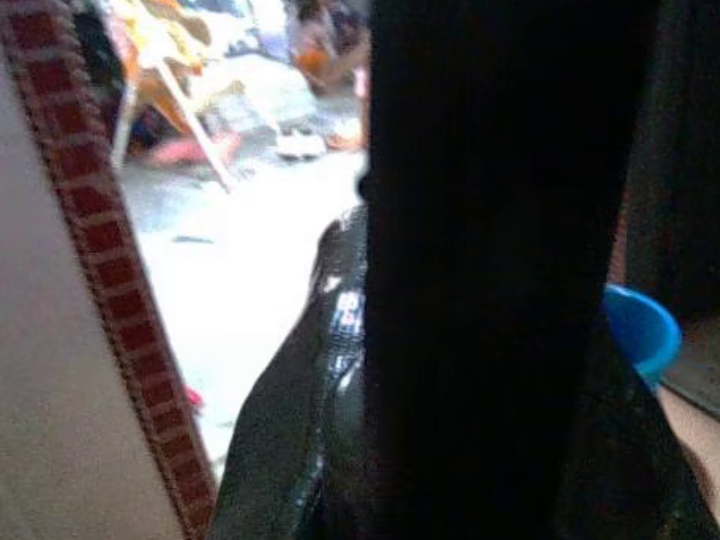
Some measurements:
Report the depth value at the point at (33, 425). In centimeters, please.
89.9 centimeters.
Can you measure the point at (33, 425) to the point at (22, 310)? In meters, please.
0.176 meters.
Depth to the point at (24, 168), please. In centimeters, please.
75.2 centimeters.
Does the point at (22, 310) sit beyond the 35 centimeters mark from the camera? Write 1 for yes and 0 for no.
1
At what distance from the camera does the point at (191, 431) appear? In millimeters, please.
992 millimeters.
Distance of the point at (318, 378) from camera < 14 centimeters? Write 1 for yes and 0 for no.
1
